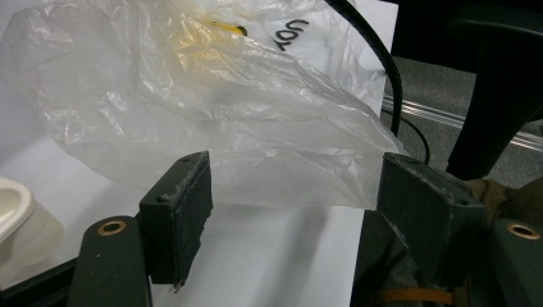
Prompt: Which sits in front relative to the camera, the point at (x=357, y=237) or the point at (x=99, y=101)?
Response: the point at (x=99, y=101)

Prompt: Which sits in front relative to the camera, the point at (x=460, y=26) or the point at (x=27, y=227)?
Response: the point at (x=27, y=227)

Prompt: Which sits in front relative to the camera, the point at (x=314, y=285) or the point at (x=265, y=39)?
Response: the point at (x=314, y=285)

Prompt: Work out how far the point at (x=290, y=19) is from the camera's viewpoint. Use cm. A rough figure will do. Spell it out.
Response: thirty-five centimetres

Prompt: I need the actual distance from the point at (x=290, y=19) to the point at (x=357, y=237), not the on-screen one. Use cm. A rough figure will do. Spell it out.
Response: twenty-eight centimetres

